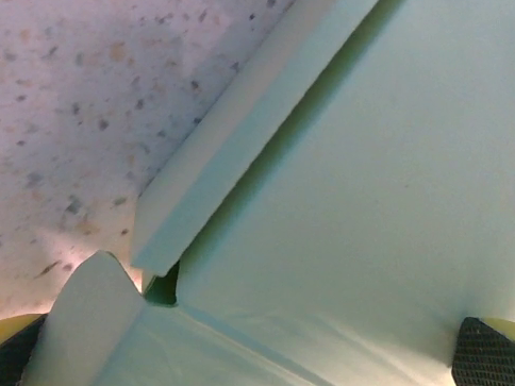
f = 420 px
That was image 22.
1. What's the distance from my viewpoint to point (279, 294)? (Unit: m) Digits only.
0.077
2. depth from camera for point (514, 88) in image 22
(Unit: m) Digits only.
0.082
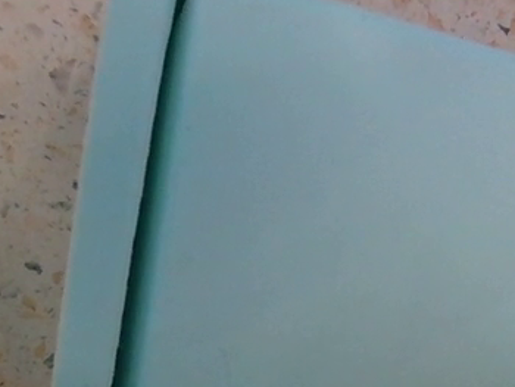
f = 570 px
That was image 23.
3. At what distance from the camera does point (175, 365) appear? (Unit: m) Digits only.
0.069
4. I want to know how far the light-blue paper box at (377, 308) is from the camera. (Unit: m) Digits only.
0.079
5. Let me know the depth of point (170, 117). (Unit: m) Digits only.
0.069
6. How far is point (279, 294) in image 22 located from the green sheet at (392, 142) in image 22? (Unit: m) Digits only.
0.034
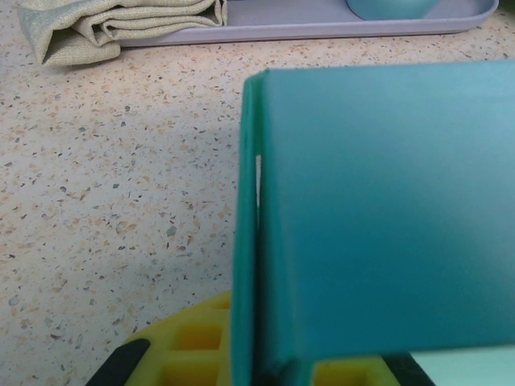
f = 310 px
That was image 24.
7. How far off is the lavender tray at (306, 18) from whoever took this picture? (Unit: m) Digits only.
0.217
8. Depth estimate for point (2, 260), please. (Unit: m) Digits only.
0.134
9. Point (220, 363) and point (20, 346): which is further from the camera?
point (20, 346)
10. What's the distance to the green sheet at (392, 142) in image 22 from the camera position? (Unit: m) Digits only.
0.076
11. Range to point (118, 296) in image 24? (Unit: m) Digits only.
0.126
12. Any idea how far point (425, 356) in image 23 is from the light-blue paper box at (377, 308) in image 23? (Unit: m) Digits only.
0.011
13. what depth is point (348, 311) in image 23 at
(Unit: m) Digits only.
0.077
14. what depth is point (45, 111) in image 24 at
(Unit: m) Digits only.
0.178
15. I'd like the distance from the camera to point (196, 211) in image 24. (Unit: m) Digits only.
0.146
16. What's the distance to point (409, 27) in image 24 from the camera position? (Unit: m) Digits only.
0.204
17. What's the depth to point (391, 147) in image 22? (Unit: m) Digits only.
0.076
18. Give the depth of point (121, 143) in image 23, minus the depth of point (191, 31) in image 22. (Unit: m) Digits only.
-0.031
